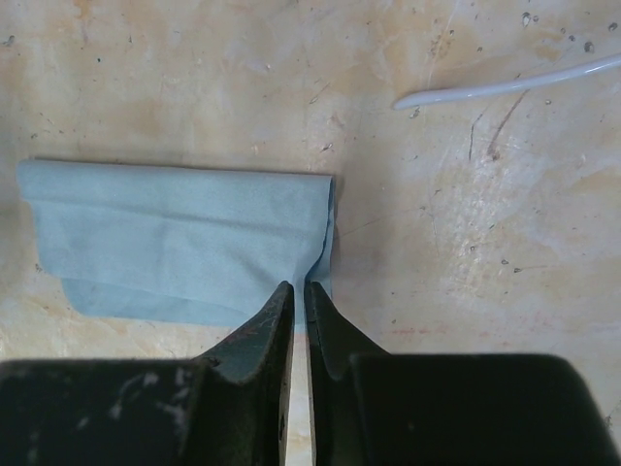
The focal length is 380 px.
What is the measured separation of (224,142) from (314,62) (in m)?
0.046

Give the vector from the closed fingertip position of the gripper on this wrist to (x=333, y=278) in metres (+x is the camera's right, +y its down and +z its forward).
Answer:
(0.013, -0.003, 0.007)

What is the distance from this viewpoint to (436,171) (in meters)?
0.136

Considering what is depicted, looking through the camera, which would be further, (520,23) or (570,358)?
(570,358)

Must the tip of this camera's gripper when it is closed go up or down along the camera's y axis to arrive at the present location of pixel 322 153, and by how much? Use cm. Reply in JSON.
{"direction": "up", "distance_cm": 5.1}

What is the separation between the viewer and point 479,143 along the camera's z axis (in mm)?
131

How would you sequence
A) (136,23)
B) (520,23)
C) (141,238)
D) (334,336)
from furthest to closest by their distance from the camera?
(141,238)
(136,23)
(520,23)
(334,336)

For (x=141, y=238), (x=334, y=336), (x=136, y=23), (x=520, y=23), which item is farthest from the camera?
(x=141, y=238)

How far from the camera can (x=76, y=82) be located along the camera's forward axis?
0.154 m

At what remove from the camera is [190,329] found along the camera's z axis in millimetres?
178

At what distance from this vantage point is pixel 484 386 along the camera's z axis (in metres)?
0.033

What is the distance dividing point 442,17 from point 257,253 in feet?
0.352

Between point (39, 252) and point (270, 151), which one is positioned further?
point (39, 252)

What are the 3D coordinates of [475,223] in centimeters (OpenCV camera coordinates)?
(6.1, -0.5, 13.9)

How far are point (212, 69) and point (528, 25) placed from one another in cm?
10.8

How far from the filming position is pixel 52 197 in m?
0.167

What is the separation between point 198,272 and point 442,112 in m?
0.116

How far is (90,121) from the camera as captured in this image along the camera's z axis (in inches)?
6.23

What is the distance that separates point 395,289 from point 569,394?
120mm

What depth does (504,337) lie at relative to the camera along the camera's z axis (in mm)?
148

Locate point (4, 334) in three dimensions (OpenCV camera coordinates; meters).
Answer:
(-0.167, 0.053, 0.205)

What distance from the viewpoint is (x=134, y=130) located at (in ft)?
0.510

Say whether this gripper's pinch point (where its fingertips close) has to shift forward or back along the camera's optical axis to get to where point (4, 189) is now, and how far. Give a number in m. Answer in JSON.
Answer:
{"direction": "forward", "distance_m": 0.028}

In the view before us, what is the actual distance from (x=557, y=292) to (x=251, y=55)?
142 millimetres

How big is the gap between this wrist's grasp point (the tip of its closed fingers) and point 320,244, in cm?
1.9

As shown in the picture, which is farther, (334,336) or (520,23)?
(520,23)

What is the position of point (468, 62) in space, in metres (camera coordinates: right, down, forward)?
(0.052, -0.057, 0.125)
